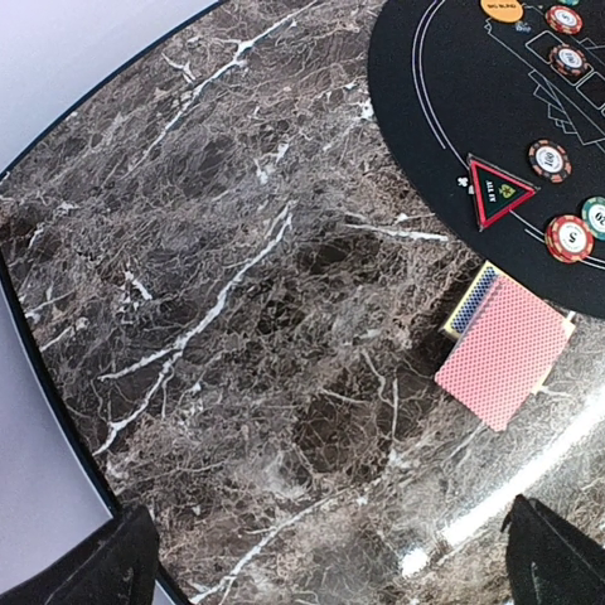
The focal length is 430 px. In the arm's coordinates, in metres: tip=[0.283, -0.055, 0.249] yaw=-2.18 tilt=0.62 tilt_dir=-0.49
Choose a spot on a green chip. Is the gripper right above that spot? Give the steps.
Green chip: pixel (600, 214)
Where the gripper would land: (356, 434)
Error right in the picture ≈ 0.224 m
Error up in the picture ≈ 0.171 m
Picture right, in the arm's axes = (cos(yaw), sin(yaw)) = (cos(-2.18), sin(-2.18)) = (-0.572, -0.820)
Picture up, in the arm's axes = (-sin(yaw), cos(yaw)) = (0.820, -0.572)
Move = error right × picture right + error up × picture up = 0.224 × (-0.572, -0.820) + 0.171 × (0.820, -0.572) = (0.012, -0.281) m
Target = tip + move = (0.283, -0.055) + (0.012, -0.281) = (0.295, -0.336) m
Length of the move = √(0.012² + (-0.281)²) = 0.281 m
Lined up (within 0.02 m)? 0.281 ≥ 0.02, so no
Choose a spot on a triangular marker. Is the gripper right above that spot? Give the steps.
Triangular marker: pixel (499, 192)
Where the gripper would land: (356, 434)
Error right in the picture ≈ 0.129 m
Error up in the picture ≈ 0.192 m
Picture right, in the arm's axes = (cos(yaw), sin(yaw)) = (cos(-2.18), sin(-2.18)) = (-0.572, -0.820)
Picture up, in the arm's axes = (-sin(yaw), cos(yaw)) = (0.820, -0.572)
Move = error right × picture right + error up × picture up = 0.129 × (-0.572, -0.820) + 0.192 × (0.820, -0.572) = (0.084, -0.216) m
Target = tip + move = (0.283, -0.055) + (0.084, -0.216) = (0.367, -0.271) m
Length of the move = √(0.084² + (-0.216)²) = 0.232 m
Lined up (within 0.02 m)? 0.232 ≥ 0.02, so no
